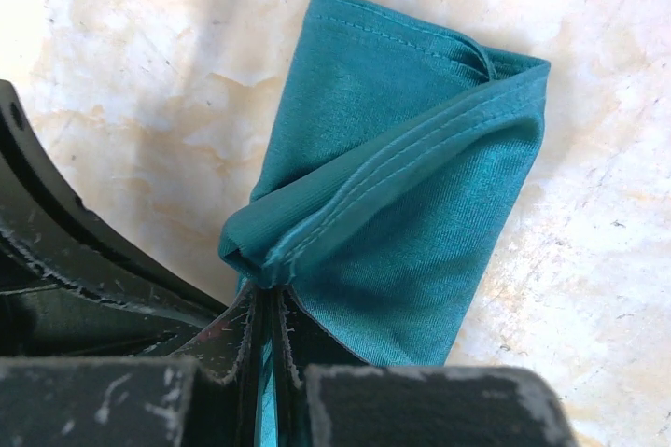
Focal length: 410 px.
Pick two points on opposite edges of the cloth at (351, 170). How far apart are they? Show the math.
Physical span ≈ 7.9 cm
Edge pixels: (271, 139), (501, 228)
Span in pixels = sqrt((501 - 271)^2 + (228 - 139)^2) = 247 px
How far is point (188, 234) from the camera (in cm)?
16.9
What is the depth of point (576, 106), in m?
0.114
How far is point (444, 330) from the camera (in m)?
0.135
